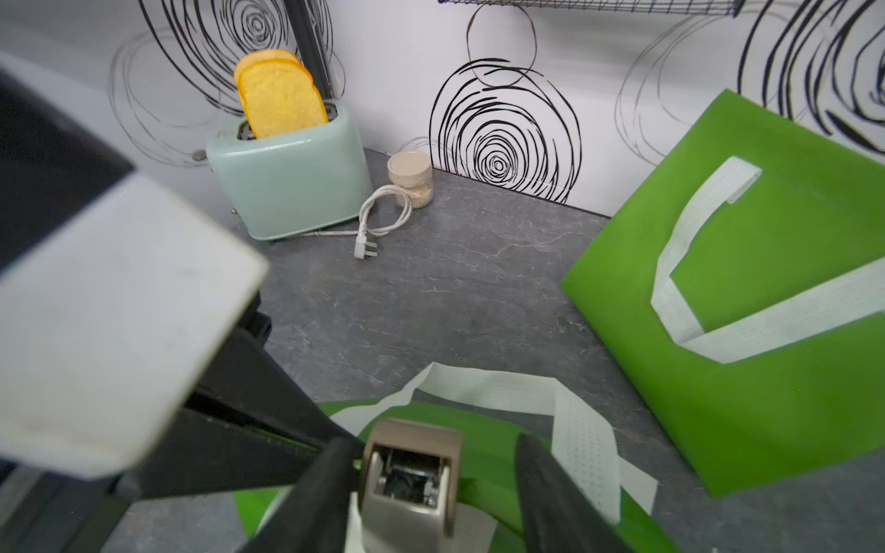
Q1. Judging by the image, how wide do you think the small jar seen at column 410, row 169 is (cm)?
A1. around 7.3 cm

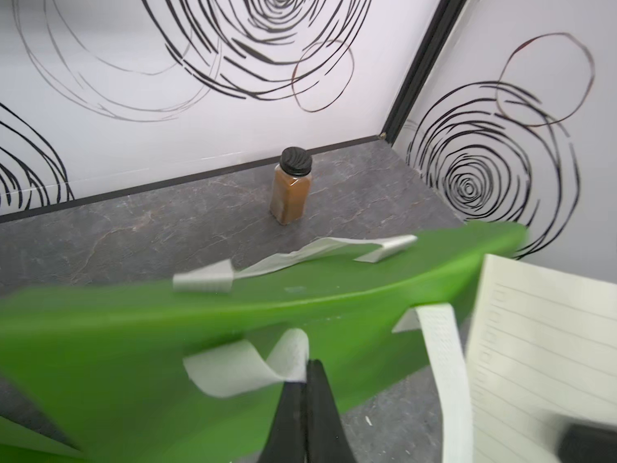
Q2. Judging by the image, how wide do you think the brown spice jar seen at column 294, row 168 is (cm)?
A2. around 5.2 cm

